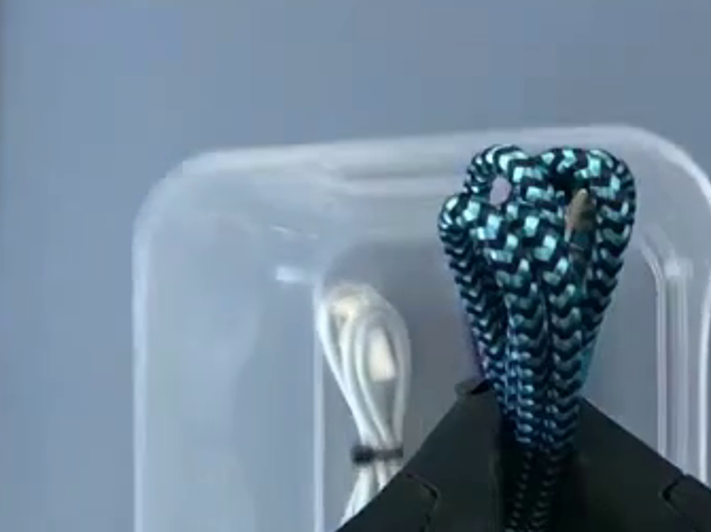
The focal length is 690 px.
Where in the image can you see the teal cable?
(531, 278)

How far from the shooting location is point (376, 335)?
0.222 meters

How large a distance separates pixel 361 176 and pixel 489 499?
0.192 m

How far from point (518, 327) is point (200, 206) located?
20.8 cm

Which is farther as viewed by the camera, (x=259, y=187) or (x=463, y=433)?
(x=259, y=187)

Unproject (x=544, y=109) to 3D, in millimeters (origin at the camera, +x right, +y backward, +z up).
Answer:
(63, -226, 53)

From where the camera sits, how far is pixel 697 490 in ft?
0.213

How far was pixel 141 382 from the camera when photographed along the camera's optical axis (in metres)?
0.280

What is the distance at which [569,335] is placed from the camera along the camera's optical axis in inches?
3.24

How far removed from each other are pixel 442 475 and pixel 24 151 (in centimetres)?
28.6

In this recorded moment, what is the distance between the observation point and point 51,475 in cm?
29.3

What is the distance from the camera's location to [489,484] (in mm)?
69

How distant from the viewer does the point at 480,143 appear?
23.3 centimetres

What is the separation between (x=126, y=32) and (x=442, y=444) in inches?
10.35

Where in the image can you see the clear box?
[211,310]

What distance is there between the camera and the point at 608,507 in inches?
2.51

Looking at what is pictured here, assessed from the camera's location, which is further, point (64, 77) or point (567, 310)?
point (64, 77)

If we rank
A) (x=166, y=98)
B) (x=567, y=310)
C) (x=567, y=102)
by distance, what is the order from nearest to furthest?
(x=567, y=310), (x=567, y=102), (x=166, y=98)

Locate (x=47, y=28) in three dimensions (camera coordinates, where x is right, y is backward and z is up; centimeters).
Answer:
(-12.6, -31.0, 9.8)
